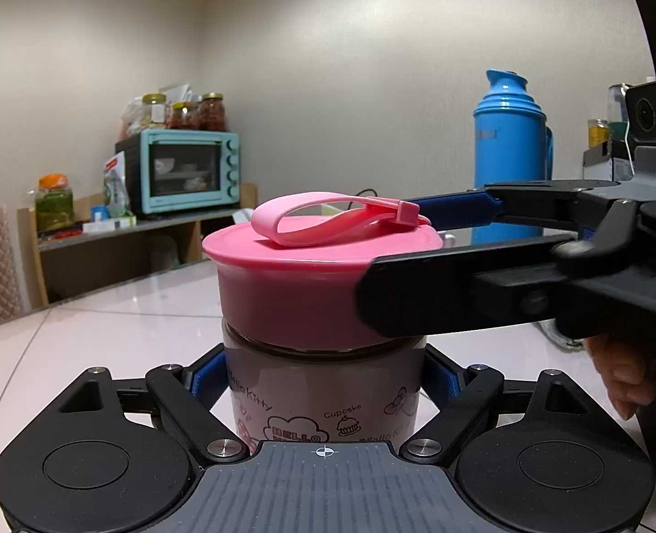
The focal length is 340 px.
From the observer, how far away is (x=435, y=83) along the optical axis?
0.89 meters

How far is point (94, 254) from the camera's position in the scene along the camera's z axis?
1.01 m

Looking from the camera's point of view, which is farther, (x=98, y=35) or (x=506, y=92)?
(x=98, y=35)

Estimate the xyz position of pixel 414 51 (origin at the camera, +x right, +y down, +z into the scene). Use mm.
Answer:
(272, -674, 889)

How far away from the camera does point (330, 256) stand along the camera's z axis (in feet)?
0.28

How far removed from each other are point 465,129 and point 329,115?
46.2cm

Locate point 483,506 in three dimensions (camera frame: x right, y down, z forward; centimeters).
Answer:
(2.7, 4.2, 4.3)

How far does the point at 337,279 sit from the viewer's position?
0.08 metres

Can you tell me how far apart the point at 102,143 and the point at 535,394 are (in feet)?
4.64

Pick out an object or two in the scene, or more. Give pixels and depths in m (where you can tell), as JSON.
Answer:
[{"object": "wooden shelf", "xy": [96, 241]}, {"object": "tall blue thermos flask", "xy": [511, 136], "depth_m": 0.409}, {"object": "looped silicone strap", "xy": [264, 219], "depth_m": 0.100}, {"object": "mint-green toaster oven", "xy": [186, 173], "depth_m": 1.144}, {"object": "glossy pale-pink tiled tabletop", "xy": [96, 331], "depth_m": 0.336}]

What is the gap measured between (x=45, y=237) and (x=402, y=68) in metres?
1.19

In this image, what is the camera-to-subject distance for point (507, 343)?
1.052ft

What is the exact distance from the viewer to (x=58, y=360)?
260mm

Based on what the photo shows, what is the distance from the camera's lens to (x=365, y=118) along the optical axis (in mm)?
1025

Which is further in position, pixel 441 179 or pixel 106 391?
pixel 441 179

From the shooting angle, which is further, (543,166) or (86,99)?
(86,99)

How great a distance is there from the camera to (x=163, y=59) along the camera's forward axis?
1159 millimetres

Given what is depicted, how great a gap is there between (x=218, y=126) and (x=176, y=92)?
245 millimetres
